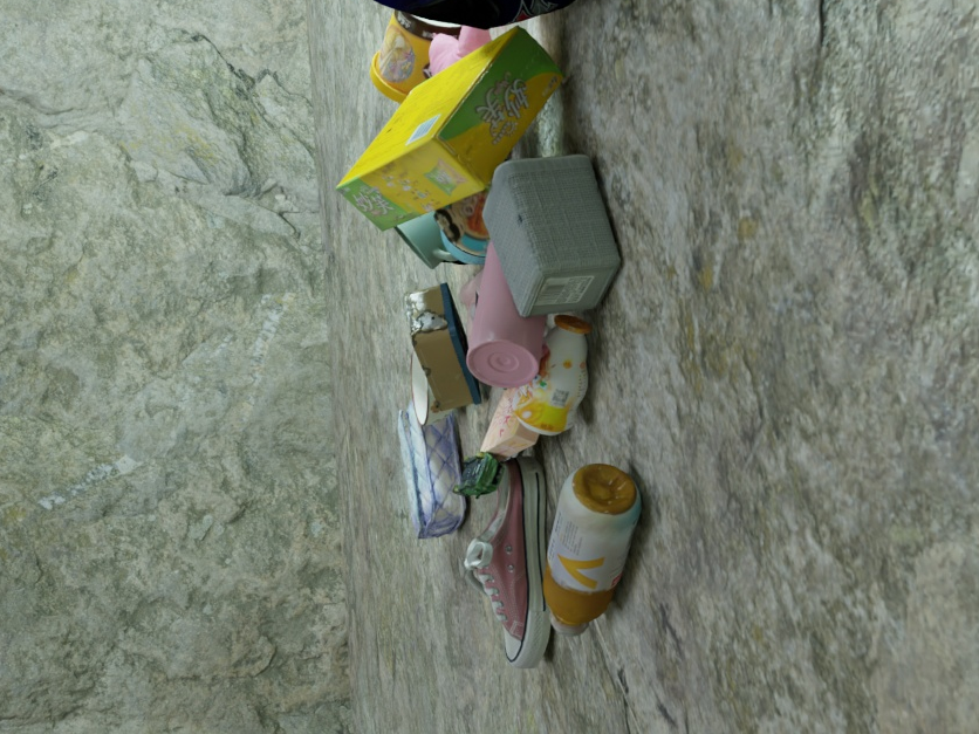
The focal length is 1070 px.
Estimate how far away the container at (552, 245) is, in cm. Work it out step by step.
Edge pixels: (551, 157), (551, 314)
True size ≈ 13.8 cm
Apparent size = 314 - 157 = 157 px
Depth = focal length × true size / apparent size = 1070 × 13.8 / 157 = 94.1 cm
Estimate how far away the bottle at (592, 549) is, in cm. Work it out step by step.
Edge pixels: (609, 464), (567, 634)
True size ≈ 15.4 cm
Apparent size = √((609 - 567)² + (634 - 464)²) = 175 px
Depth = focal length × true size / apparent size = 1070 × 15.4 / 175 = 94.2 cm
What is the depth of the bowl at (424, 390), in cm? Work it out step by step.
Edge pixels: (412, 358), (448, 413)
True size ≈ 9.3 cm
Apparent size = √((448 - 412)² + (413 - 358)²) = 66 px
Depth = focal length × true size / apparent size = 1070 × 9.3 / 66 = 150.8 cm
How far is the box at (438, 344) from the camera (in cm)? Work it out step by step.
Edge pixels: (417, 290), (451, 409)
True size ≈ 15.6 cm
Apparent size = √((451 - 417)² + (409 - 290)²) = 124 px
Depth = focal length × true size / apparent size = 1070 × 15.6 / 124 = 134.6 cm
